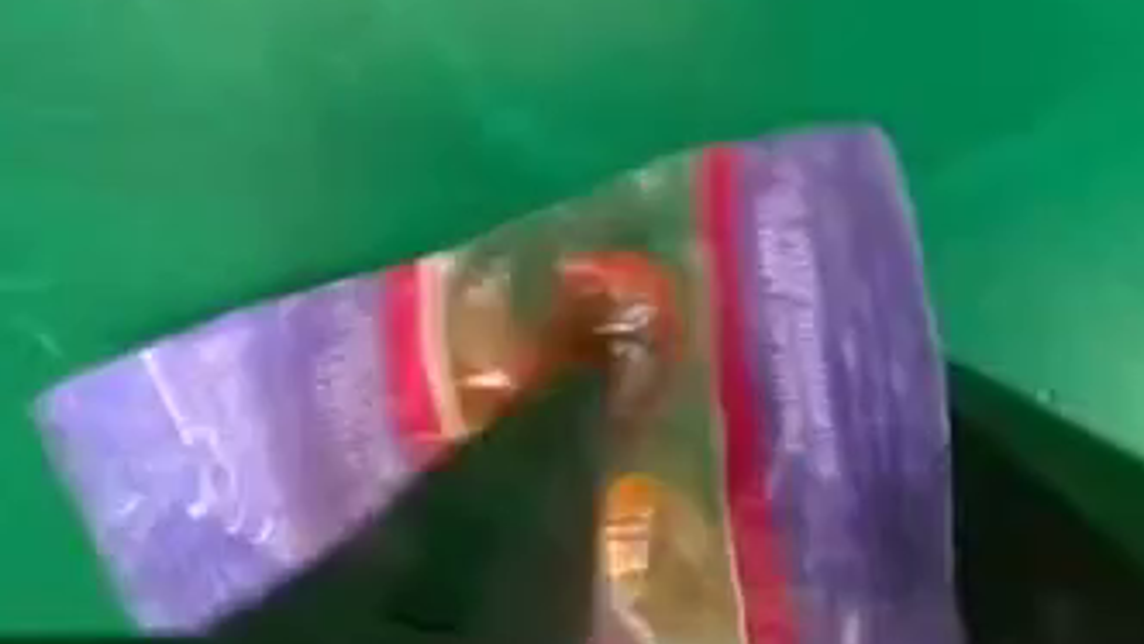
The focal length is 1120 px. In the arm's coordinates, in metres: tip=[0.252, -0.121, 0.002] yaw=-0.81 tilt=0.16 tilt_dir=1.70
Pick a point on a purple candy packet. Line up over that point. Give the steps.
Purple candy packet: at (718, 366)
Spot straight below the gripper: (778, 402)
Error right in the image ≈ -0.004 m
Error up in the image ≈ 0.008 m
Image right, in the arm's axes = (cos(yaw), sin(yaw)) = (cos(-0.81), sin(-0.81)) = (0.689, -0.724)
Image up, in the arm's axes = (-sin(yaw), cos(yaw)) = (0.724, 0.689)
Move = error right * image right + error up * image up = -0.004 * (0.689, -0.724) + 0.008 * (0.724, 0.689) = (0.003, 0.008) m
New position = tip + move = (0.252, -0.121) + (0.003, 0.008) = (0.255, -0.113) m
Length of the move = sqrt(0.003^2 + 0.008^2) = 0.009 m
Lined up already (within 0.02 m)? 0.009 < 0.02, so yes
